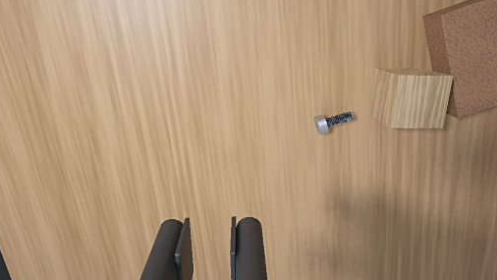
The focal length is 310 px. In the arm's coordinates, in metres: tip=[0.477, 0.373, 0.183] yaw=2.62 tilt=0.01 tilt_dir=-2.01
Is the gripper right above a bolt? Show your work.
Bolt: at (331, 121)
Going straight down, the gripper lands at: (229, 108)
Offset right in the picture ≈ 0.081 m
Offset up in the picture ≈ -0.010 m
Picture right, in the arm's axes = (cos(yaw), sin(yaw)) = (cos(2.62), sin(2.62)) = (-0.867, 0.498)
Picture up, in the arm's axes = (-sin(yaw), cos(yaw)) = (-0.498, -0.867)
Move = offset right * picture right + offset up * picture up = 0.081 * (-0.867, 0.498) + (-0.010) * (-0.498, -0.867) = (-0.065, 0.049) m
New position = tip + move = (0.477, 0.373) + (-0.065, 0.049) = (0.412, 0.422) m
Length of the move = sqrt((-0.065)^2 + 0.049^2) = 0.081 m
Lined up (within 0.02 m)? 0.081 >= 0.02, so no
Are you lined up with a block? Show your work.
Block: at (410, 97)
Going straight down, the gripper lands at: (229, 108)
Offset right in the picture ≈ 0.126 m
Offset up in the picture ≈ 0.014 m
Picture right, in the arm's axes = (cos(yaw), sin(yaw)) = (cos(2.62), sin(2.62)) = (-0.867, 0.498)
Picture up, in the arm's axes = (-sin(yaw), cos(yaw)) = (-0.498, -0.867)
Move = offset right * picture right + offset up * picture up = 0.126 * (-0.867, 0.498) + 0.014 * (-0.498, -0.867) = (-0.116, 0.051) m
New position = tip + move = (0.477, 0.373) + (-0.116, 0.051) = (0.361, 0.424) m
Length of the move = sqrt((-0.116)^2 + 0.051^2) = 0.127 m
Lined up (within 0.02 m)? 0.127 >= 0.02, so no
